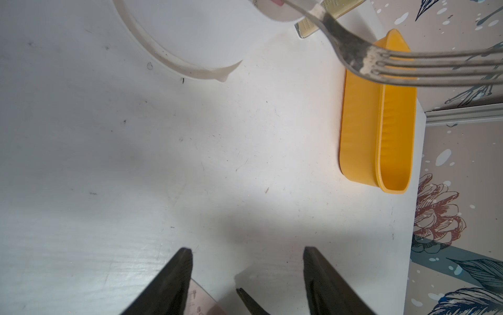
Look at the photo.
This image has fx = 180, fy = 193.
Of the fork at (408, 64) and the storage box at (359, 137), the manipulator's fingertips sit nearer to the fork.
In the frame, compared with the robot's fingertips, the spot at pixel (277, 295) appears lower.
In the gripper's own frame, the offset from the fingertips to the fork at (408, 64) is 8.2 cm right, 8.5 cm up and 3.7 cm forward.
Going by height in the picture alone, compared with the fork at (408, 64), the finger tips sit lower.
